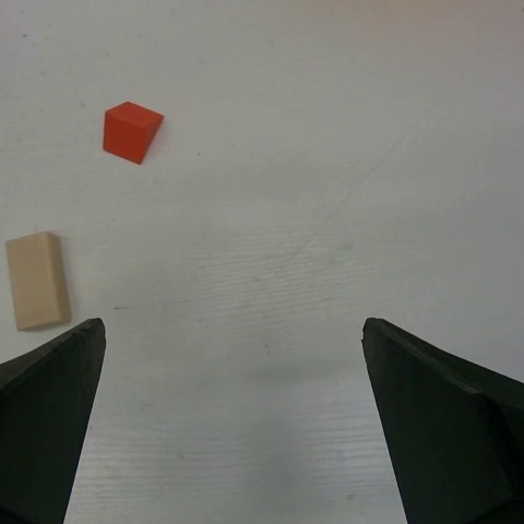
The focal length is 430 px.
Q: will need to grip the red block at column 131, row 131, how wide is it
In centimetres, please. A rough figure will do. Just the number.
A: 3
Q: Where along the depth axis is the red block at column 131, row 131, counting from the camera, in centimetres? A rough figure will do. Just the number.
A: 27
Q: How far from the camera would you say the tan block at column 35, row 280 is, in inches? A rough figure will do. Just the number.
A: 10
